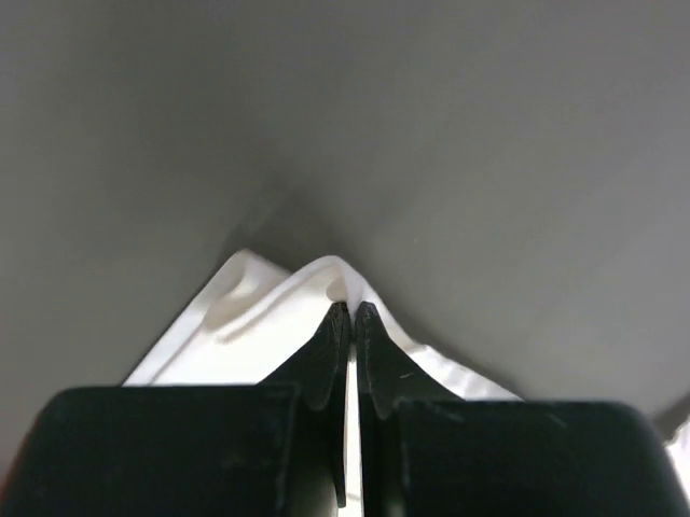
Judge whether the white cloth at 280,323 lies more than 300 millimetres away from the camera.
no
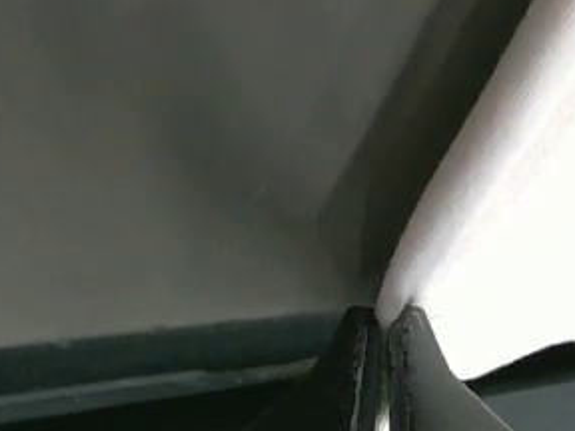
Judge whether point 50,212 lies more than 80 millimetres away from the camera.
yes
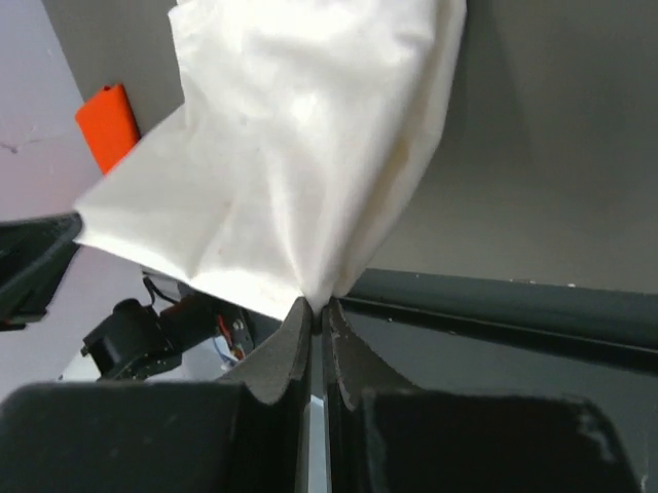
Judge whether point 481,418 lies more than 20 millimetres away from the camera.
yes
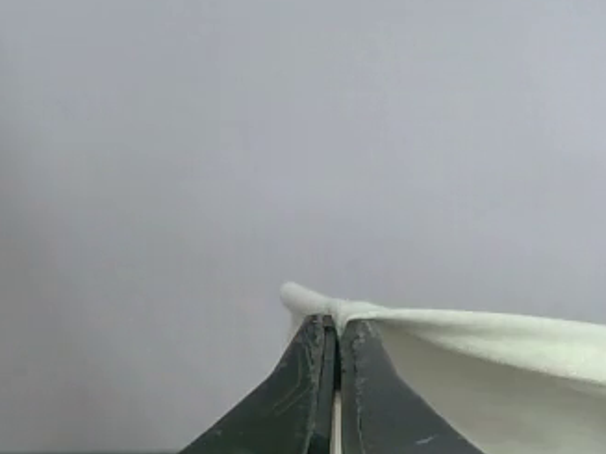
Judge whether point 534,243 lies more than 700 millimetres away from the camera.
no
